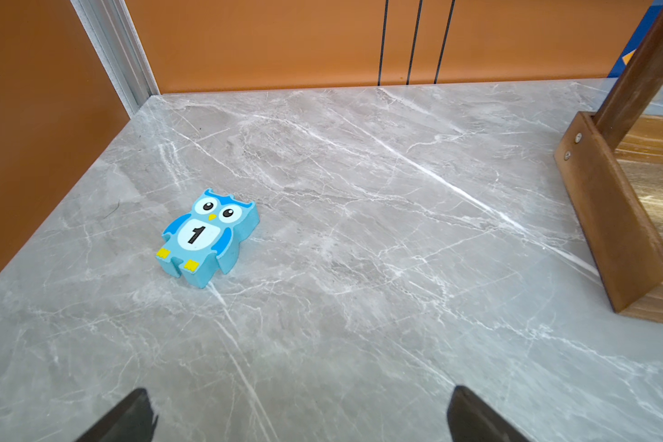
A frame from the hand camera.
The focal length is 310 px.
From fingertips to the small blue owl toy seen at (203, 236), what's the distance?
Answer: 14.4cm
Wrist camera view: which way, up or down, to aim the gripper at the brown jewelry display stand seen at (655, 173)?
Answer: up
How far ahead of the fingertips, in the direction they point, is the brown jewelry display stand seen at (655, 173)?
Answer: 16.7cm
Which way to the brown jewelry display stand seen at (655, 173) from the tool tip, left or right?
Answer: right
